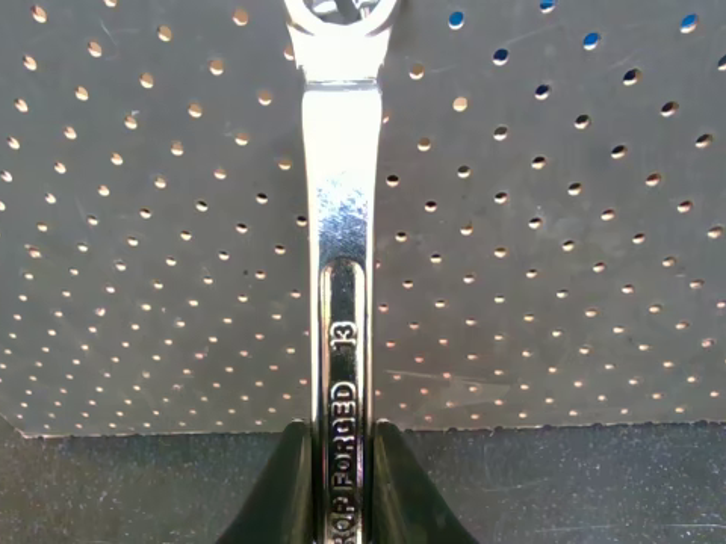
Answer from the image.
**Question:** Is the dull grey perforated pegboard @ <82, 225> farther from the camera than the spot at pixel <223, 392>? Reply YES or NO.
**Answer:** NO

